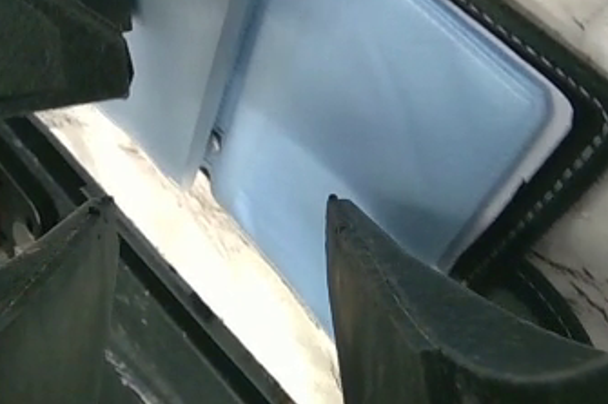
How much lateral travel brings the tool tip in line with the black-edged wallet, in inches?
Right 0.9 inches
